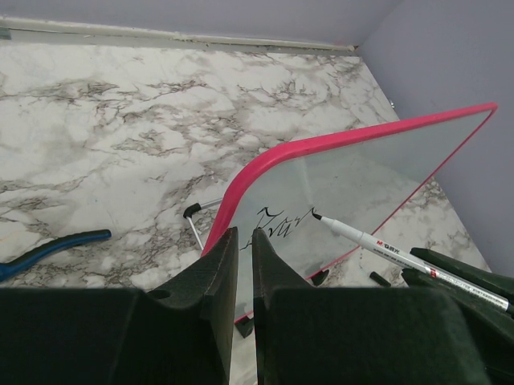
Taken left-right from the claw, the marker near (366, 241) is located 7.9 centimeters right.
To line up with the whiteboard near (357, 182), the gripper must shift right.
